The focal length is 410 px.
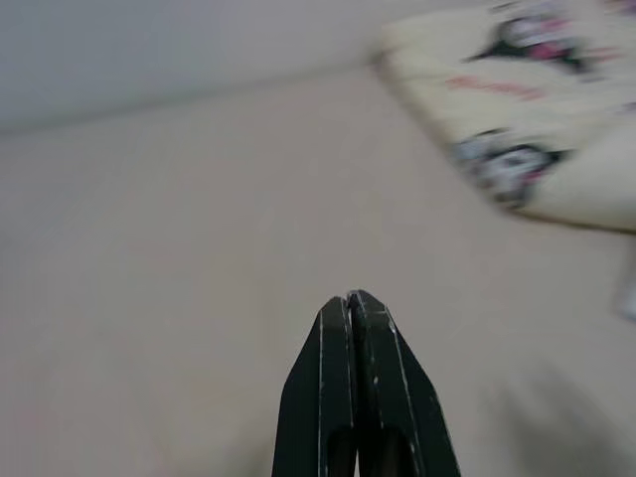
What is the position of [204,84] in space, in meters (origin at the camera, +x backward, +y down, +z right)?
(-0.817, -0.309, -0.237)

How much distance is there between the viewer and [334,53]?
84.5 cm

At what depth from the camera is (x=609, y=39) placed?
777mm

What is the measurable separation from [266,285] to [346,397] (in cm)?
42.0

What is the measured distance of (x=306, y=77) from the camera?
84.5 centimetres

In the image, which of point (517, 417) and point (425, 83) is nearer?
point (517, 417)

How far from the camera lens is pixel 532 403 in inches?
15.00

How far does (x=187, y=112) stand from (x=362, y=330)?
0.792m

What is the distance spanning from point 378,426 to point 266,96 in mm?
807

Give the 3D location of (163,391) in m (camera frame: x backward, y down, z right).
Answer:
(-0.403, 0.152, -0.157)

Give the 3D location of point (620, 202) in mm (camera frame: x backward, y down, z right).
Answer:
(-485, -43, 358)

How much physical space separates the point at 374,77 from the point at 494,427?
26.95 inches

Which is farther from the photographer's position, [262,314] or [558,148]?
[558,148]

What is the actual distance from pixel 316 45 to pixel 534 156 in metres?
0.497

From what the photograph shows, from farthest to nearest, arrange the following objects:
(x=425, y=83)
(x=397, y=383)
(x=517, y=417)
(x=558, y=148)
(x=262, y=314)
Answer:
(x=425, y=83)
(x=558, y=148)
(x=262, y=314)
(x=517, y=417)
(x=397, y=383)

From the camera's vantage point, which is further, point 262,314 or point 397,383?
point 262,314

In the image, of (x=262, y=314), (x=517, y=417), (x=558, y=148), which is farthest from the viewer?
(x=558, y=148)

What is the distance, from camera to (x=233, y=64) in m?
0.805

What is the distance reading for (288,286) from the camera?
1.582 ft

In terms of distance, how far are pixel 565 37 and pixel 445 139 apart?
15.21 inches

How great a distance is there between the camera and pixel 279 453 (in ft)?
0.215

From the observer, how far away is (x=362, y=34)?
836 millimetres

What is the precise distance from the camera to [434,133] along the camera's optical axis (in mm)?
681
